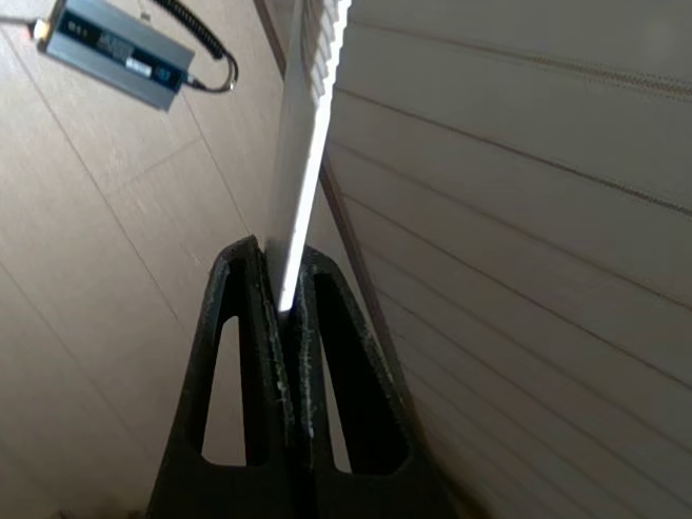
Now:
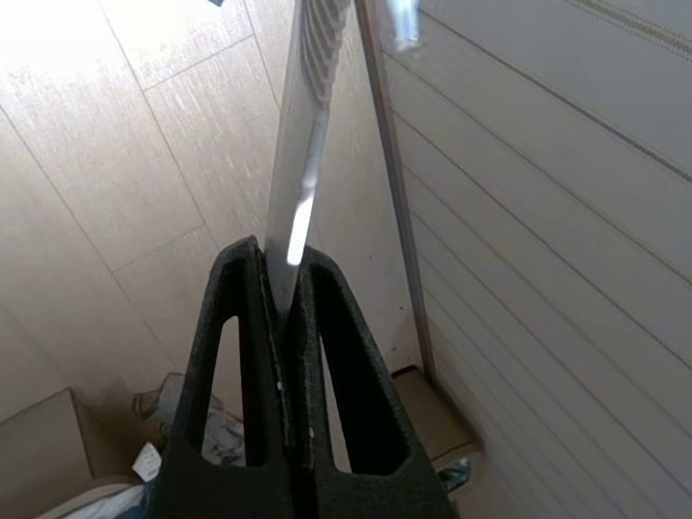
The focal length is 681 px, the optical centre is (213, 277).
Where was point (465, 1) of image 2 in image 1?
[384, 74]
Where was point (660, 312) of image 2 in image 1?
[618, 319]
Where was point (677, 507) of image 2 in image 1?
out of view
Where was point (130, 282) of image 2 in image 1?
[111, 389]
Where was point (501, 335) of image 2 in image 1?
[483, 390]
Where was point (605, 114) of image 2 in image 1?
[523, 142]
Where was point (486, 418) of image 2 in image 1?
[487, 487]
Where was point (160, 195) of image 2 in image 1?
[132, 297]
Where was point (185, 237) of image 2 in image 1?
[161, 337]
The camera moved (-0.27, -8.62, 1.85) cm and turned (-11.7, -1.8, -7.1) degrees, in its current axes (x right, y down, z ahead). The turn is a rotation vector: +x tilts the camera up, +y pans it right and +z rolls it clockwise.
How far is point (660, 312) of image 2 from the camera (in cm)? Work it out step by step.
Match in image 1: (618, 319)
Lens distortion: small
Corrected for the turn = (618, 319) rotated by (11.7, 1.8, 7.1) degrees = (648, 232)
Disparity in y = 232 - 312 = -80 px
Pixels from centre = 232 - 277 = -45 px
Depth = (focal length · move down - pixels from centre · move ahead) / disparity = (681 · (-8.62) - (-45) · 1.85) / (-80) = (-5870.22 - (-83.25)) / (-80) = -5786.97 / (-80) = 72.3 cm
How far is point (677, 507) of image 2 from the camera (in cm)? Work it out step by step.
Match in image 1: out of view, so can't triangulate
Estimated depth ≈ 89.4 cm
